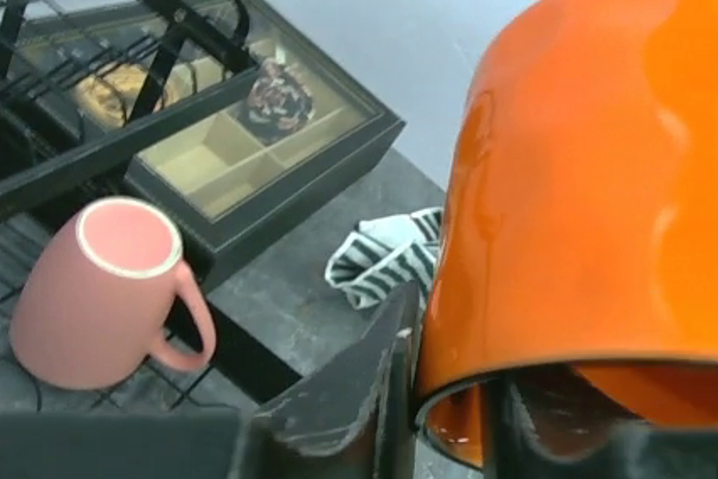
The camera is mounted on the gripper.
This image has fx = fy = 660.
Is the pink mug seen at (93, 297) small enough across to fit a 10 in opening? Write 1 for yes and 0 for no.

1

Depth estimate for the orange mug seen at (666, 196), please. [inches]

Estimated at 3.8 in.

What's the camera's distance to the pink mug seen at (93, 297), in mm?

Close to 355 mm.

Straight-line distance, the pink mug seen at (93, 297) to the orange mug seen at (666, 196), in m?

Estimated: 0.346 m.

